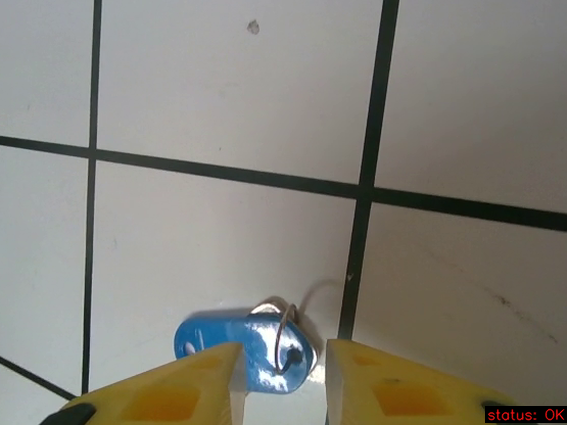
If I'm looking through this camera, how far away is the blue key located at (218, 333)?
Somewhere near 12.4 cm.

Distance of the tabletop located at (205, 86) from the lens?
I'd say 12.1 cm.

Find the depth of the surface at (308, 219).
About 11.1 cm.

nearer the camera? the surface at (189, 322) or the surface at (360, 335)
The surface at (360, 335), by the look of it.

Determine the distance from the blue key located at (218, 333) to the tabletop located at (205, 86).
Approximately 7.5 cm.

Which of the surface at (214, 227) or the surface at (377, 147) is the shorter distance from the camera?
the surface at (377, 147)

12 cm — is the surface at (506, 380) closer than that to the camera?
yes

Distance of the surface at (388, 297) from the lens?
Looks like 10.3 cm.

